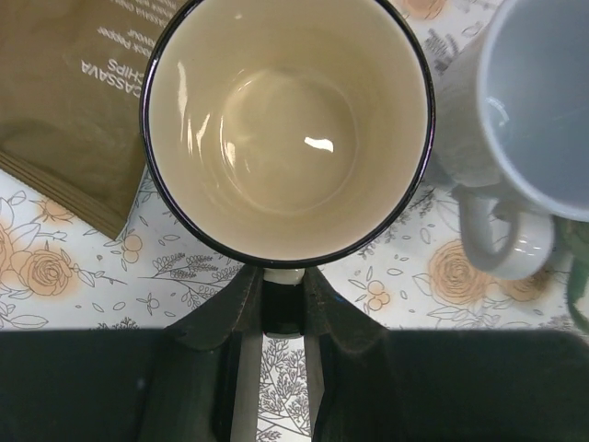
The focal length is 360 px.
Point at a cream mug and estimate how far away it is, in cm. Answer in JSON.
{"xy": [287, 110], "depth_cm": 12.0}
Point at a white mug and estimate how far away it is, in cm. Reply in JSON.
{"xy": [543, 55], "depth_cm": 14.8}
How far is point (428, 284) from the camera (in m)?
0.213
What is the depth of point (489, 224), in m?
0.143
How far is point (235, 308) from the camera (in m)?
0.092
